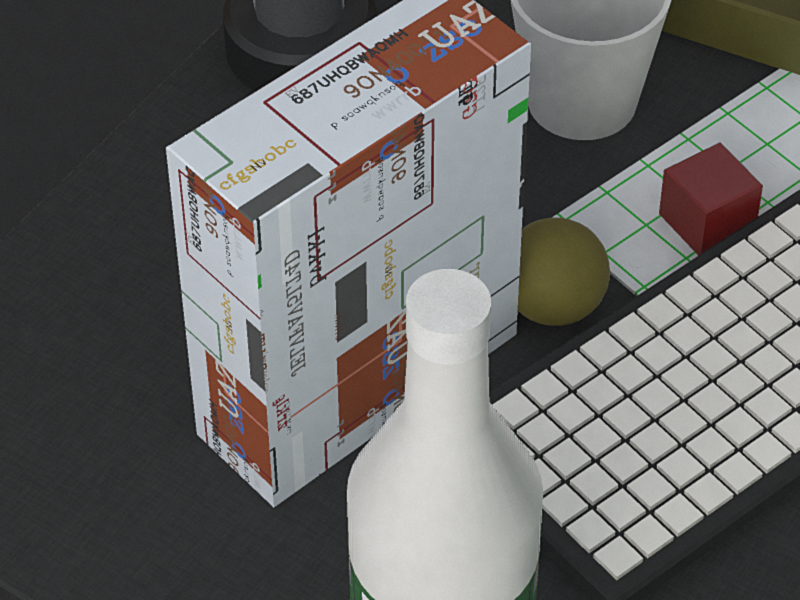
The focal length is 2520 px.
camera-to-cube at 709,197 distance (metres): 1.27
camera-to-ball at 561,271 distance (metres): 1.23
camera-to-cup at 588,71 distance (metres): 1.30
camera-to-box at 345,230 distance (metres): 1.09
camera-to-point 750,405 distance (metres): 1.21
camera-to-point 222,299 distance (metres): 1.11
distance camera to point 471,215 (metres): 1.16
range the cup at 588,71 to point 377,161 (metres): 0.25
